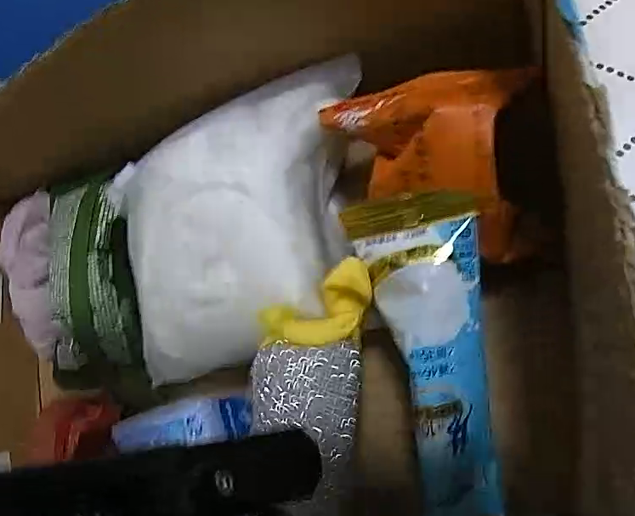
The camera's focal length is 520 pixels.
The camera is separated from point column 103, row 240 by 25.0 cm.
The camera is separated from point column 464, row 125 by 15.8 cm.
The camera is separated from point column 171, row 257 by 20.5 cm.
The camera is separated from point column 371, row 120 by 18.1 cm.
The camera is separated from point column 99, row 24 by 18.7 cm.
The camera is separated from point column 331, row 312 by 18.9 cm.
